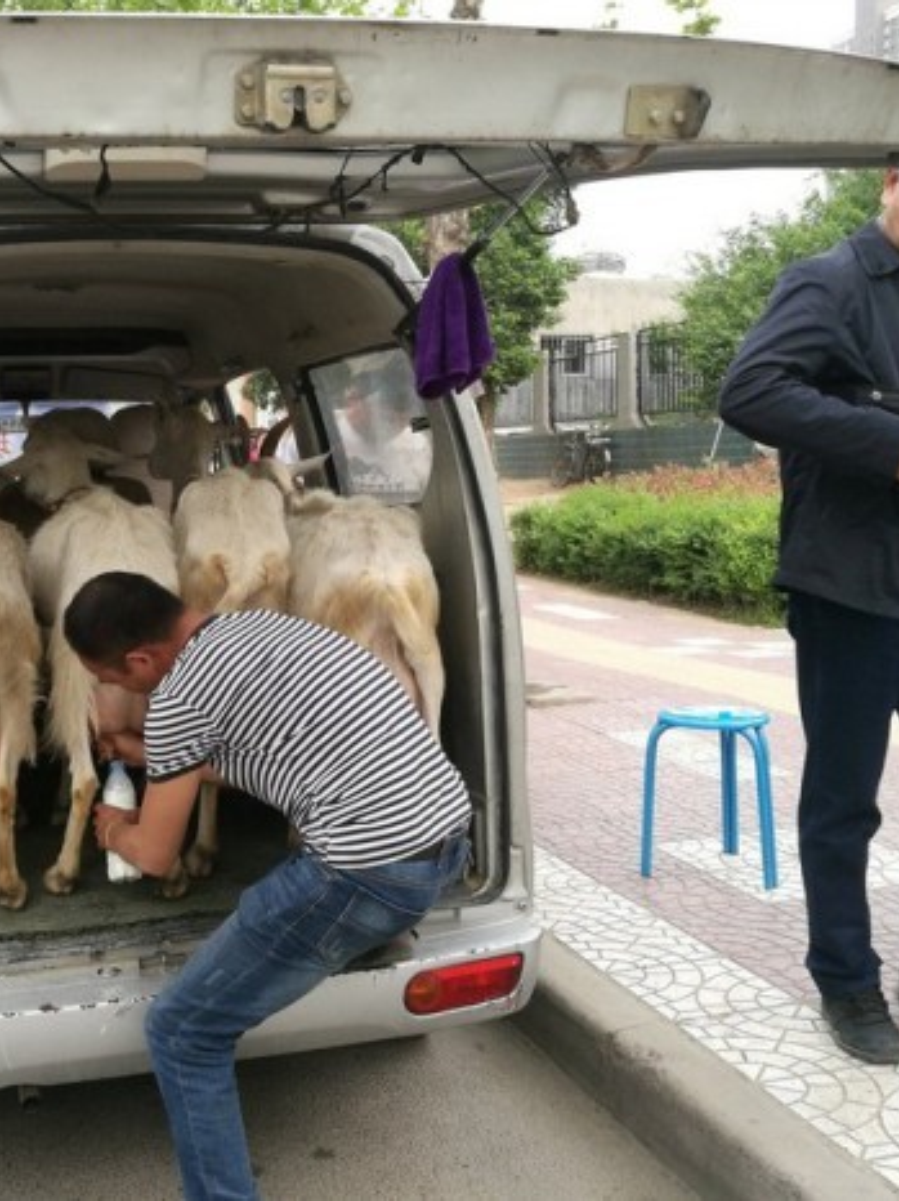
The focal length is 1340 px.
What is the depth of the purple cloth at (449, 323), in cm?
352.9
